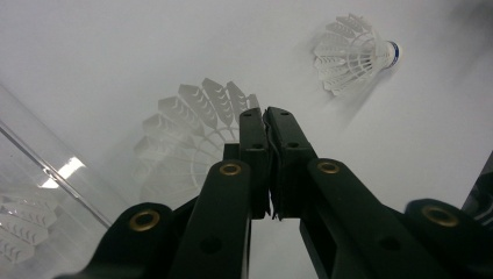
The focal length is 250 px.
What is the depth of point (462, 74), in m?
0.271
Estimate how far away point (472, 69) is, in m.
0.276
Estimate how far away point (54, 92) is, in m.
0.194
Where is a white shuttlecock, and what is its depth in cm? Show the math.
Pixel: (355, 55)
Edge pixels: (323, 38), (373, 76)
Apparent size = sqrt((373 - 323)^2 + (76 - 38)^2) = 63 px
Real size ≈ 6.1 cm
Distance from the camera = focal length * real size / apparent size = 250 * 6.1 / 63 = 24.2 cm
